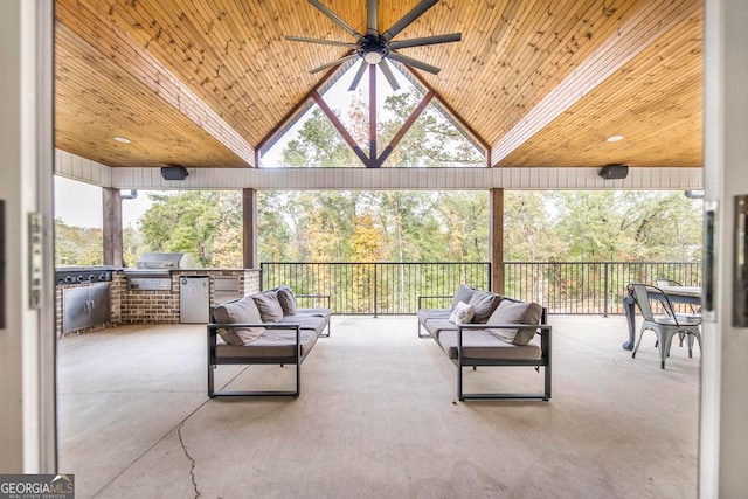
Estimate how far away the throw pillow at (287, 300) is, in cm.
391.0
